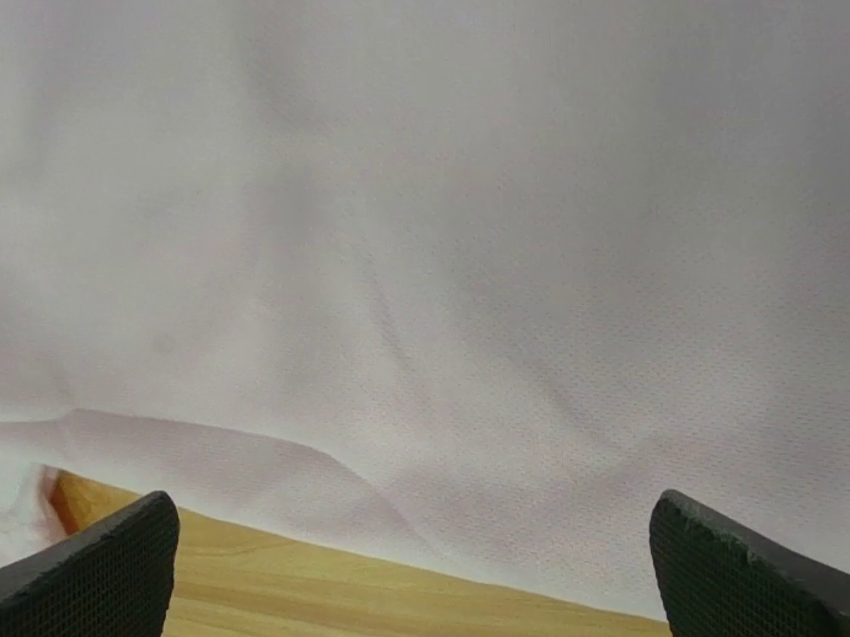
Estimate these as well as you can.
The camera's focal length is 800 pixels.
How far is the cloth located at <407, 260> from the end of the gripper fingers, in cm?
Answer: 8.2
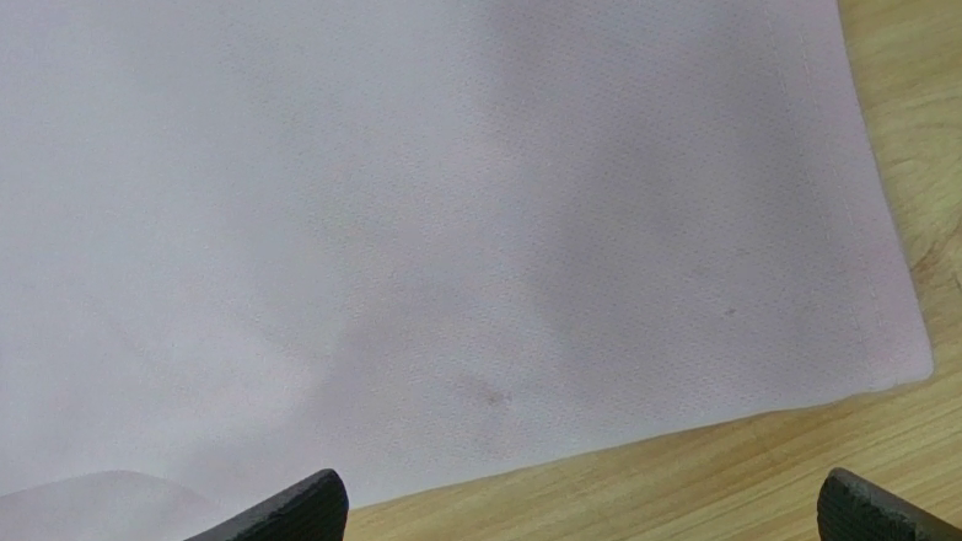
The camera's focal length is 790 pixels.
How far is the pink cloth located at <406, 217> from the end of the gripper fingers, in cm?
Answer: 10.8
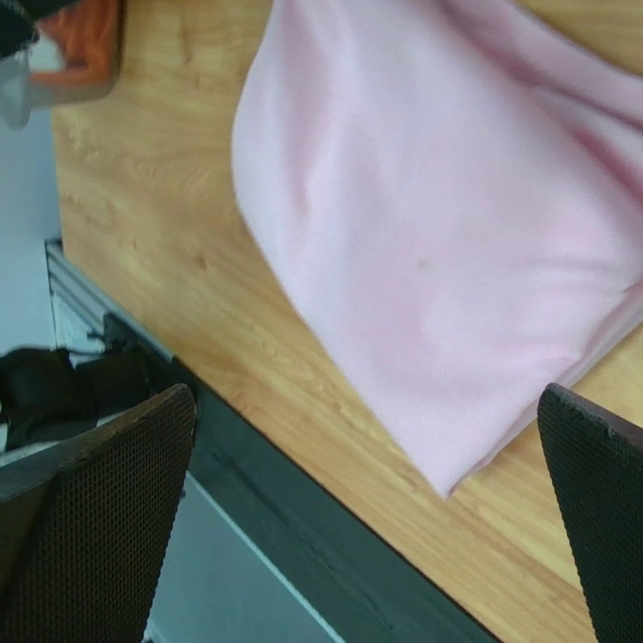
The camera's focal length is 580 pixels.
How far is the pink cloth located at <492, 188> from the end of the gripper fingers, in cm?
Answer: 12.4
